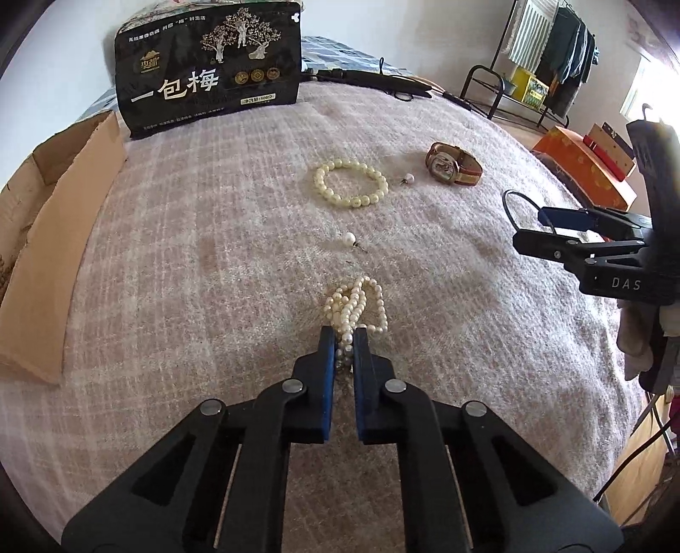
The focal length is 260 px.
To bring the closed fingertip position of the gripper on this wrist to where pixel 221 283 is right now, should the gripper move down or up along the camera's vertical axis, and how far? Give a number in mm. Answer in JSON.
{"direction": "up", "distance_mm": 26}

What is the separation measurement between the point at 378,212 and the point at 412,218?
0.088 ft

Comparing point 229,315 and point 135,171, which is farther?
point 135,171

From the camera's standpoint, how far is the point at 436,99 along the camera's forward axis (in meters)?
0.414

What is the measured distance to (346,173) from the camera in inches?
8.30

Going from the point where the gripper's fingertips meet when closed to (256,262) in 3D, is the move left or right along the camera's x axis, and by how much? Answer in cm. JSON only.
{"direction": "left", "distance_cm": 5.0}

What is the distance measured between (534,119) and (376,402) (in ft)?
10.542

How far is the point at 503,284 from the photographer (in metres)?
0.169

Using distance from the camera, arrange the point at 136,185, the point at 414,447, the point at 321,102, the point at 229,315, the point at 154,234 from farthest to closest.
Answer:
the point at 321,102 > the point at 136,185 > the point at 154,234 > the point at 229,315 > the point at 414,447

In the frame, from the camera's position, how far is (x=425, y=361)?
130mm

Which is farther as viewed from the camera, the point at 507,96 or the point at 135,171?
the point at 507,96

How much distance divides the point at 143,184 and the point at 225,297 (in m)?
0.152

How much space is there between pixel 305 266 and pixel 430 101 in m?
0.436

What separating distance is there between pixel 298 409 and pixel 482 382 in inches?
4.48

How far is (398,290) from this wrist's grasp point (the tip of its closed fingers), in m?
0.046

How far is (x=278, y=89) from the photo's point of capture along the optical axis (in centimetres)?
27.0

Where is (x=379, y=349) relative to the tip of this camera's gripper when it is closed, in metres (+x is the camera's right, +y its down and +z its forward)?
(0.020, 0.007, 0.000)

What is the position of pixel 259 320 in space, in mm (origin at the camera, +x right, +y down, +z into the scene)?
(-42, 27, 129)

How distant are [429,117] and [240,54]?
0.283 m

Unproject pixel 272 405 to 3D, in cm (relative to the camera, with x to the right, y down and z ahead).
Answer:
(-1.9, 3.8, 6.4)

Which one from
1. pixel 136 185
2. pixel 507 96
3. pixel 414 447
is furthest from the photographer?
pixel 507 96

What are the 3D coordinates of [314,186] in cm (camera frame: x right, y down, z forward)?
(-2.1, -6.4, 19.6)

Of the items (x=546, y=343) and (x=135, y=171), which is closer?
(x=546, y=343)

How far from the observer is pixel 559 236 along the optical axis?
12.7cm

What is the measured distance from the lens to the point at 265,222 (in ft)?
0.545

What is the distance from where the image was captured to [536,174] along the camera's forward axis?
0.302 metres

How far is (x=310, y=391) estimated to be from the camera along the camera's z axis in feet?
0.242
